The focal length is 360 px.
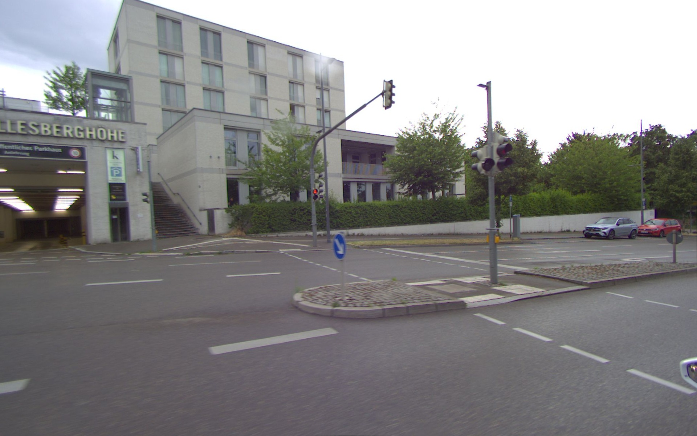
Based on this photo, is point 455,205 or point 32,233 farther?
point 32,233

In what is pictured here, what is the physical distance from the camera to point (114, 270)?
9.38 meters

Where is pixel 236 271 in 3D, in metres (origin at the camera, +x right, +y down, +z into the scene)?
(-3.01, 1.28, 9.37)

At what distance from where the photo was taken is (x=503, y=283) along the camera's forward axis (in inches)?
289

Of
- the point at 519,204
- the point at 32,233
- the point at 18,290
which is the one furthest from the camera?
the point at 32,233

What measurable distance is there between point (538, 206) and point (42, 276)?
118ft

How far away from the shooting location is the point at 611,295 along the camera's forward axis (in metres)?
6.77

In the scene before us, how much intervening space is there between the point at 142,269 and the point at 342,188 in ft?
102

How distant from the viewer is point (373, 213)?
26531 mm

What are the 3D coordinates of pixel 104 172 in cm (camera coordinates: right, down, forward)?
(-1476, -276, 2138)

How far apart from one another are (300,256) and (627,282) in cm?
951

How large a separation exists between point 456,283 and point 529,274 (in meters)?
2.30

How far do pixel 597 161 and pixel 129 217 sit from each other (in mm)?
43115

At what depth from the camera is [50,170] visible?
86.1ft

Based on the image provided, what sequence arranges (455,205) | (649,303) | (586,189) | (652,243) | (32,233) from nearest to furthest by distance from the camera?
(649,303) < (652,243) < (455,205) < (586,189) < (32,233)

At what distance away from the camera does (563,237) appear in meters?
25.0

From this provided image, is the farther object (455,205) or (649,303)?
(455,205)

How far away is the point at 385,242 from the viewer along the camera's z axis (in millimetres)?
19013

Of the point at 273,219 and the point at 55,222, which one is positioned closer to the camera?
the point at 273,219

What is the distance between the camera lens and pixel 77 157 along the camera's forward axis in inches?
840

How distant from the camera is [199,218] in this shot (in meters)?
24.5

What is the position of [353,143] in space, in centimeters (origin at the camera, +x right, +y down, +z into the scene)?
(28, -775, 3755)

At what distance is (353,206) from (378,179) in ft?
37.9
